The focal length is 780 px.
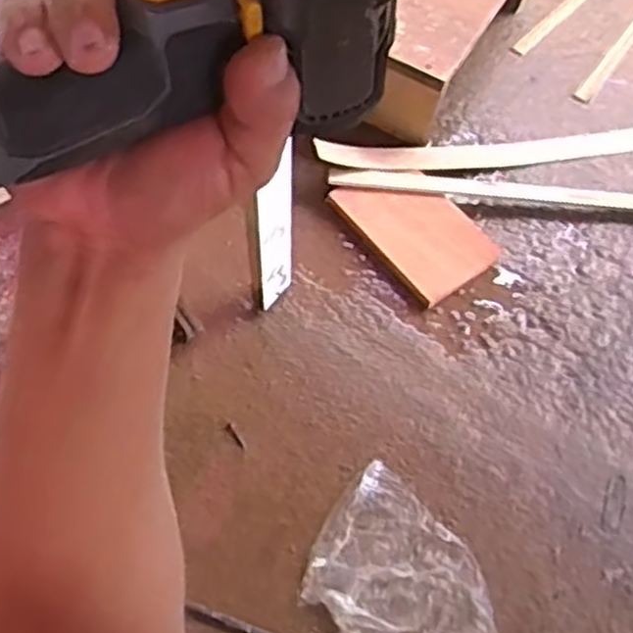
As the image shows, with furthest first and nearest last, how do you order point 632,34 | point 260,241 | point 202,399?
point 632,34, point 202,399, point 260,241

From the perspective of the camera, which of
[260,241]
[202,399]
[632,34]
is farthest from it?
[632,34]

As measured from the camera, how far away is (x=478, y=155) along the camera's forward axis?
1075mm

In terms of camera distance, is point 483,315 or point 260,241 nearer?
point 260,241

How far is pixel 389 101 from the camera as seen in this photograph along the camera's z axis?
1.006m

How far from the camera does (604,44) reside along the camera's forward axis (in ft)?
3.956

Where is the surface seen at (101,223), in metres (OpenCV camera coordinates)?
(-0.078, -0.034, 0.279)

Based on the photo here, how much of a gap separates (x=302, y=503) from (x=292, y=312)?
22.9cm

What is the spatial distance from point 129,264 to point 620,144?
0.985 m

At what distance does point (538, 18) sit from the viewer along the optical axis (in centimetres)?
122.6

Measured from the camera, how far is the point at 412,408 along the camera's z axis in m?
0.898

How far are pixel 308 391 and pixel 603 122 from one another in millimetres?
604

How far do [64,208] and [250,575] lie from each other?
614 mm

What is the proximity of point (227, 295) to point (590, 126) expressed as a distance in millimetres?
581

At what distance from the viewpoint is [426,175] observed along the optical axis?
1041 mm

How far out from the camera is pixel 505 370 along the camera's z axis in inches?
36.85

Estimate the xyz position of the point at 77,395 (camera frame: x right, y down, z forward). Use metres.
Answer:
(-0.093, 0.031, 0.299)

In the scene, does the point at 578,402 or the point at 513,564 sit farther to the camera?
the point at 578,402

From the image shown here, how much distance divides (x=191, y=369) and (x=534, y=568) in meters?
0.429

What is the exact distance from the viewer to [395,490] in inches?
33.49

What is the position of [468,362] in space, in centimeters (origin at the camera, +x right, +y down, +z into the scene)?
(18.0, 5.4, 93.8)

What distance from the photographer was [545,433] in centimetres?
89.7

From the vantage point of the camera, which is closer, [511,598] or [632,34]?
[511,598]
